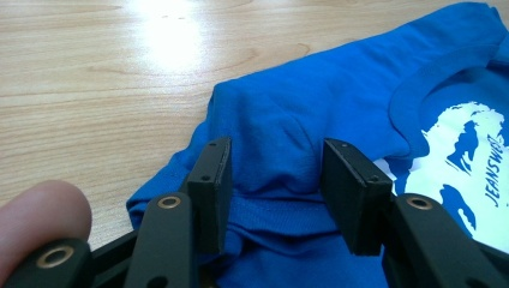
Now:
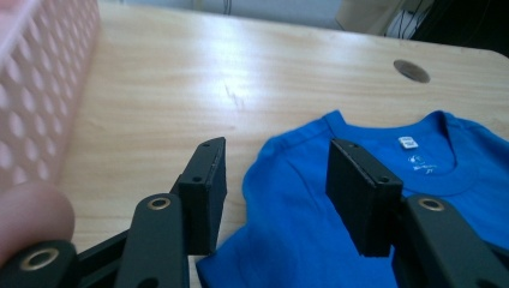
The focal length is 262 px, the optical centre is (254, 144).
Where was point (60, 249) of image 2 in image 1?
on the gripper
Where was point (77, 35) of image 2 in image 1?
out of view
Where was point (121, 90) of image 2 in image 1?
out of view
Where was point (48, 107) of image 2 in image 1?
out of view
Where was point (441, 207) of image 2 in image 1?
on the gripper
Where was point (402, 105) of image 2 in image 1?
out of view
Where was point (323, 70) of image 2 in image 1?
out of view
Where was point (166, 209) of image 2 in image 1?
on the gripper
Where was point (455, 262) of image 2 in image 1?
on the gripper
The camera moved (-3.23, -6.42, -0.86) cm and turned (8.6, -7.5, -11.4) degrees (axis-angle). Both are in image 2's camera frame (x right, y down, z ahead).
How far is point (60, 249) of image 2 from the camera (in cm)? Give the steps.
Same point in image 1: it moves with the camera, so can't triangulate
Estimated depth ≈ 5.2 cm
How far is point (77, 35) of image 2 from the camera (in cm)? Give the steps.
Same point in image 1: out of view, so can't triangulate
Estimated depth ≈ 18.5 cm
